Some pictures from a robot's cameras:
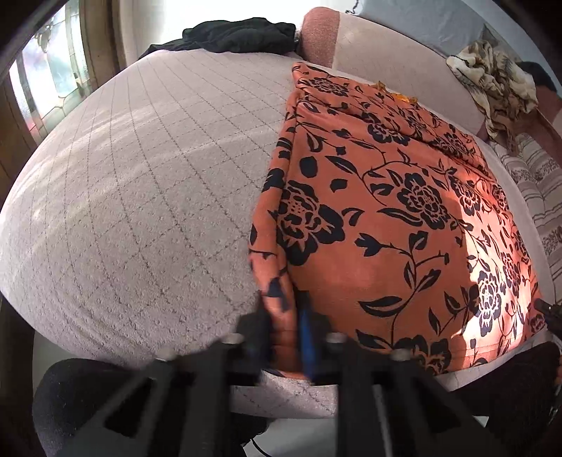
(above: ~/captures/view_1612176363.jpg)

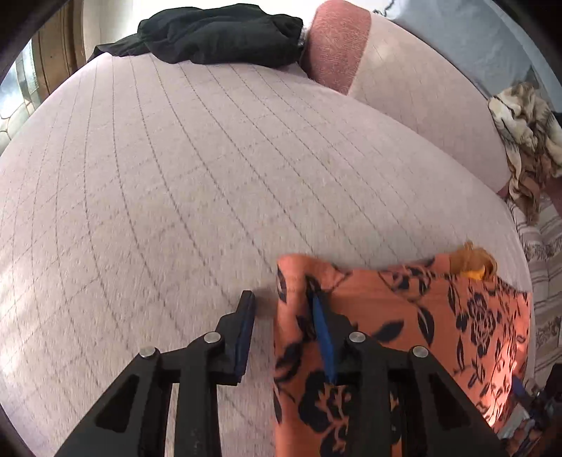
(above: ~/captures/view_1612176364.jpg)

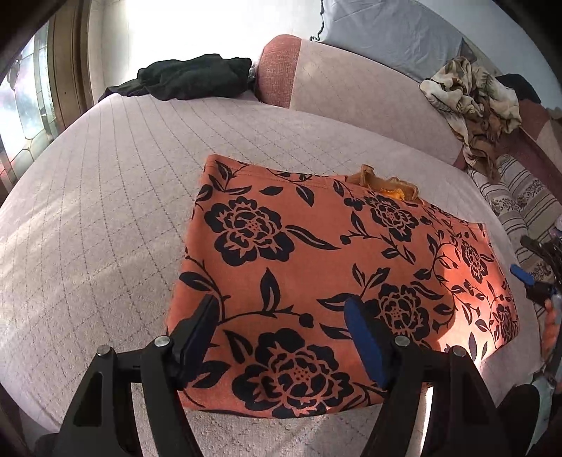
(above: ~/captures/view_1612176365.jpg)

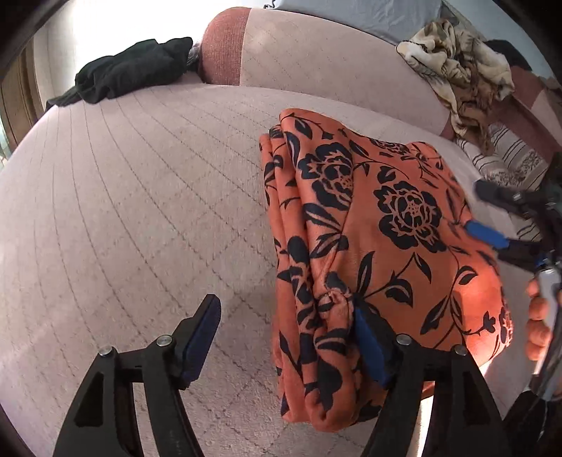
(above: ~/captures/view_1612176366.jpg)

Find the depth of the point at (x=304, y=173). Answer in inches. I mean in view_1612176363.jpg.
7.0
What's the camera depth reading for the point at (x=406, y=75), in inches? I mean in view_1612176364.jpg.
11.0
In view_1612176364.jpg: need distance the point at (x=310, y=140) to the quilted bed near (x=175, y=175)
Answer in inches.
5.5
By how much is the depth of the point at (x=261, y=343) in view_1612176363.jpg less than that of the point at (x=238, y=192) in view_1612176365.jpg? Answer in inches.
5.0
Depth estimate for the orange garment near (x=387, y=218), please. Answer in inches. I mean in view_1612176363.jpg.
6.6
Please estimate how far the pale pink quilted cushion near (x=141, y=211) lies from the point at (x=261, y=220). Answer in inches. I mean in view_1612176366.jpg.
4.3
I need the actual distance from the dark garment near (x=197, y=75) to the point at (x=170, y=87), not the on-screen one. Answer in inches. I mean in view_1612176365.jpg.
2.8
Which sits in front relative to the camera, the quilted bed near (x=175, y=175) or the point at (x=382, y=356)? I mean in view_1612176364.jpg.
point at (x=382, y=356)
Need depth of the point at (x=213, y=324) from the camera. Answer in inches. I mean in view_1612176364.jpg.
4.4
